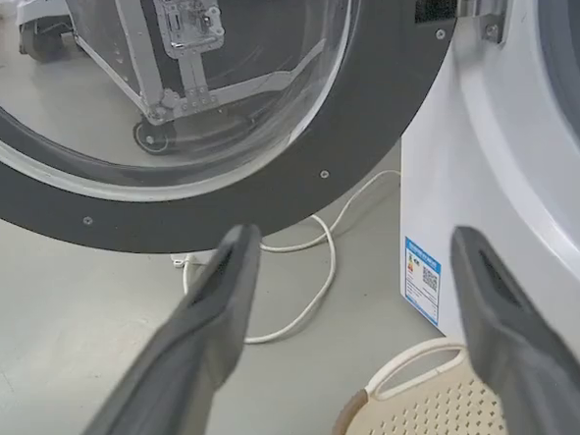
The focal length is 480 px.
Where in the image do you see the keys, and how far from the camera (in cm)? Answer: No keys in view, so I can't say.
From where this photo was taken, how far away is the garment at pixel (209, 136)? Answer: I can't tell, because I don't see any garment.
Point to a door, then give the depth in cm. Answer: (365, 148), 41.6 cm
